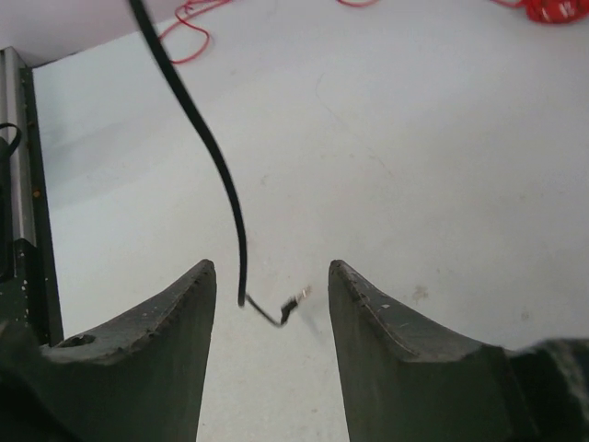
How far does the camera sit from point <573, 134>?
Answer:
36.9 cm
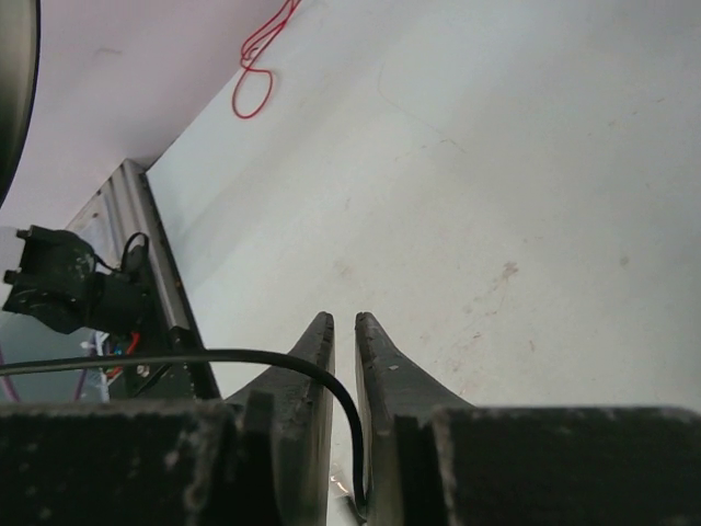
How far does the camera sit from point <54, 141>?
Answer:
68.2 cm
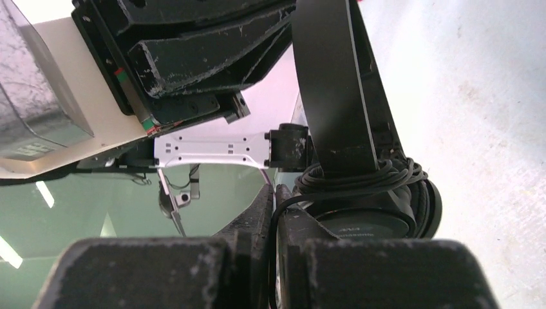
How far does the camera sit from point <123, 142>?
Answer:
11.6 cm
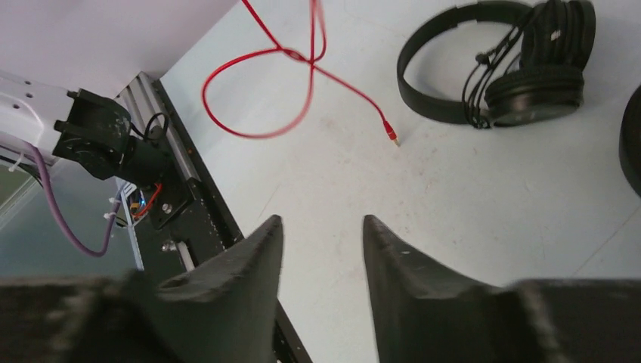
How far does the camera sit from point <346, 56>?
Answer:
43.4 cm
